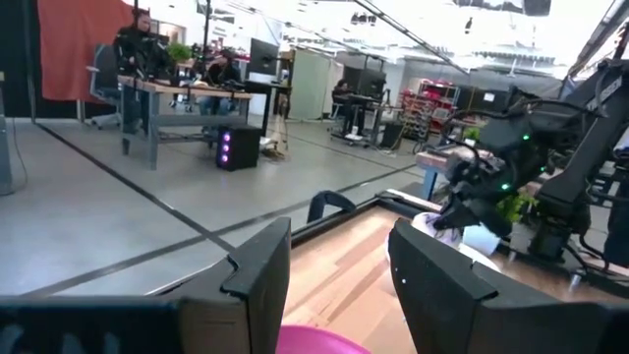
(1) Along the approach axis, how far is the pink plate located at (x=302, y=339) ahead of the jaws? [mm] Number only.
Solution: 155
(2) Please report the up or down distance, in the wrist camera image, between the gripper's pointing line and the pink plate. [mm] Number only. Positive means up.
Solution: -212
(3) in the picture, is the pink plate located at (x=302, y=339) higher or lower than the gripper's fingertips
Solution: lower
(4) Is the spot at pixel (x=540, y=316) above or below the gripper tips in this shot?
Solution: below
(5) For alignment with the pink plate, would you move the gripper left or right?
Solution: left
